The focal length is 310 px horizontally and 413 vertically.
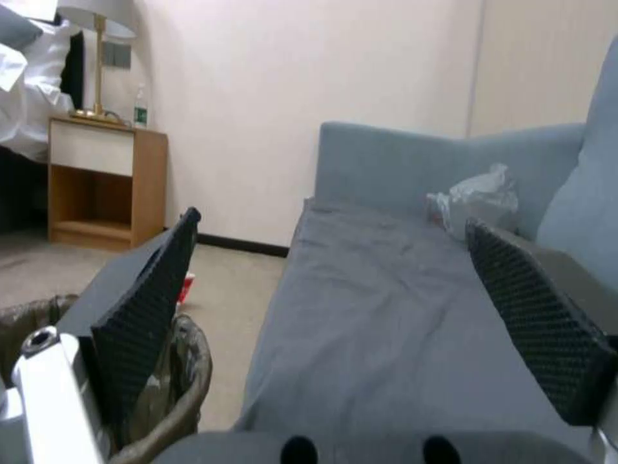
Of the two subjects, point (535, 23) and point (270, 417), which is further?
point (535, 23)

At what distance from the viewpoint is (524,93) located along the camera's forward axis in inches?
45.78

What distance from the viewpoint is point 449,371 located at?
0.897 ft

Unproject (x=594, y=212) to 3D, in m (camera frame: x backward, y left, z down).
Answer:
(-0.594, -0.546, -0.028)

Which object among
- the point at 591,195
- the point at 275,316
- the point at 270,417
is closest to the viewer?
the point at 270,417

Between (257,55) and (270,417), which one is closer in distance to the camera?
(270,417)

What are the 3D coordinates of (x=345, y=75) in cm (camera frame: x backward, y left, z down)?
(-156.9, -18.0, -58.5)

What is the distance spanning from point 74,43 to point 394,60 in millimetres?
1585

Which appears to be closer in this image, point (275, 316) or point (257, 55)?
point (275, 316)

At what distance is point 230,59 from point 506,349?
61.30 inches

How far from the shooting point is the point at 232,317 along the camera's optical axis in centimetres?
104.5

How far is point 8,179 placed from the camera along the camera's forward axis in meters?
1.246

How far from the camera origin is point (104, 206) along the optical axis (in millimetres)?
1600

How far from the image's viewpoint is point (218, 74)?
5.159 feet

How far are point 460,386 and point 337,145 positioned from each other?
1.285 metres

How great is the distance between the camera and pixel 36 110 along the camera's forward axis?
4.115ft

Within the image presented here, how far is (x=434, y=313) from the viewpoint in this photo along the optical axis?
38.3cm

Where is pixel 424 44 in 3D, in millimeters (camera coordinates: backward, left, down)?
(-1553, -573, -695)

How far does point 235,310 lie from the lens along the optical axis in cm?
109.5

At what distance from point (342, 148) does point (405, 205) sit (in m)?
0.354

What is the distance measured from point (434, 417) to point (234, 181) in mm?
1536

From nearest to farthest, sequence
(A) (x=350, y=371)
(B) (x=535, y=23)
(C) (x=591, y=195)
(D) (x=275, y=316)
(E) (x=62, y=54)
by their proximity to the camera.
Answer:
(A) (x=350, y=371)
(D) (x=275, y=316)
(C) (x=591, y=195)
(B) (x=535, y=23)
(E) (x=62, y=54)

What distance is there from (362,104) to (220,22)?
76.3cm
